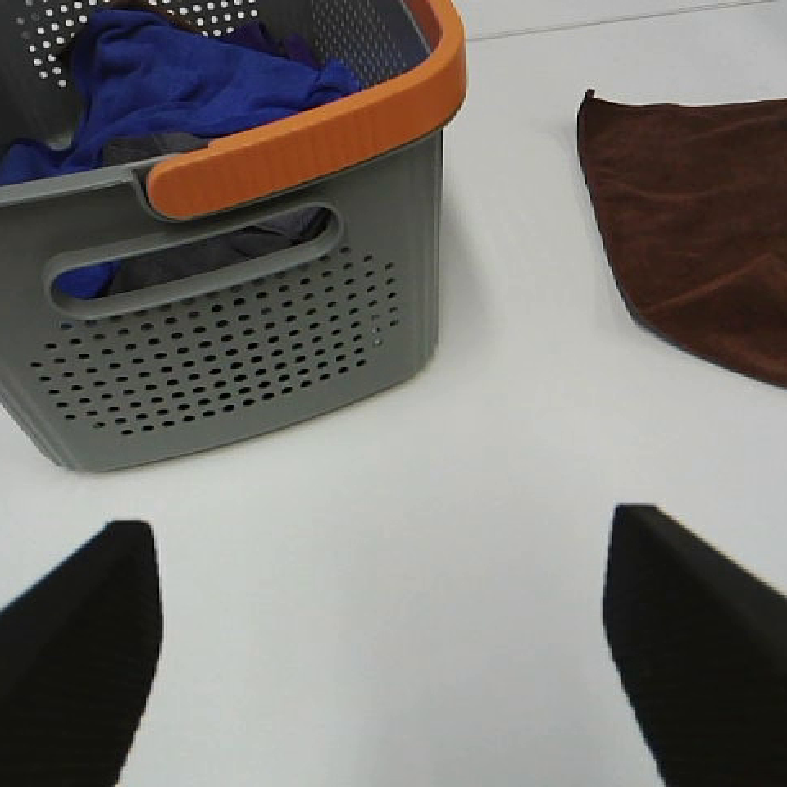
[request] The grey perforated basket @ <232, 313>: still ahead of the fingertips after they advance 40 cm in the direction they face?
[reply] No.
